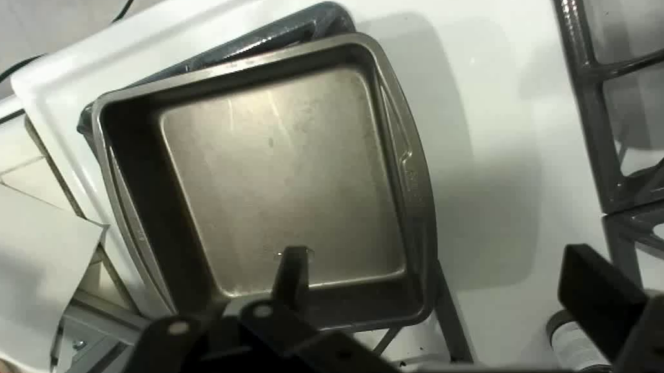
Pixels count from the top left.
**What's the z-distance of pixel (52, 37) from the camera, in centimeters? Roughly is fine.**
150cm.

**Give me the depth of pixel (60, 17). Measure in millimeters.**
1475mm.

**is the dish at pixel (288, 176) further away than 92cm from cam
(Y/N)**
N.

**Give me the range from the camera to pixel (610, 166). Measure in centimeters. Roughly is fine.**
37cm.

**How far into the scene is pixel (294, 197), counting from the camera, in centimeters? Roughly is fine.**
40cm.

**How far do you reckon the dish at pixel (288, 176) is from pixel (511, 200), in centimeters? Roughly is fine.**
19cm.

